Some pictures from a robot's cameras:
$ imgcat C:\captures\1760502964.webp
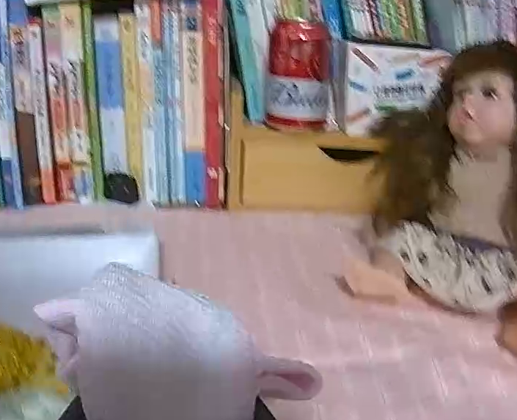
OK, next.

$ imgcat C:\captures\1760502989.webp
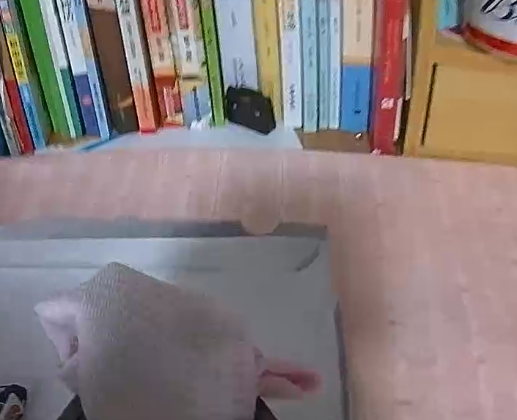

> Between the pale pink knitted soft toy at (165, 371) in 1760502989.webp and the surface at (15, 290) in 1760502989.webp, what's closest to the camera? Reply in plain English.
Measured from the camera, the closer of the pale pink knitted soft toy at (165, 371) in 1760502989.webp and the surface at (15, 290) in 1760502989.webp is the pale pink knitted soft toy at (165, 371) in 1760502989.webp.
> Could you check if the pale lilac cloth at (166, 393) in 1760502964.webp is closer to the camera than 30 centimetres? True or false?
True.
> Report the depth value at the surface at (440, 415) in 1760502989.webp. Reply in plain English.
The depth at the surface at (440, 415) in 1760502989.webp is 24.0 centimetres.
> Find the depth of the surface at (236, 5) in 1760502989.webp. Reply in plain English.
The camera sees the surface at (236, 5) in 1760502989.webp at a depth of 38.5 centimetres.
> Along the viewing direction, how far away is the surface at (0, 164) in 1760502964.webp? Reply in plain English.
The camera is separated from the surface at (0, 164) in 1760502964.webp by 56.3 centimetres.
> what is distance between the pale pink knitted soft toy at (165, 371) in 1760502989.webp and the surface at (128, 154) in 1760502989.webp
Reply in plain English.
Measured point to point, the pale pink knitted soft toy at (165, 371) in 1760502989.webp and the surface at (128, 154) in 1760502989.webp are 31.6 centimetres apart.
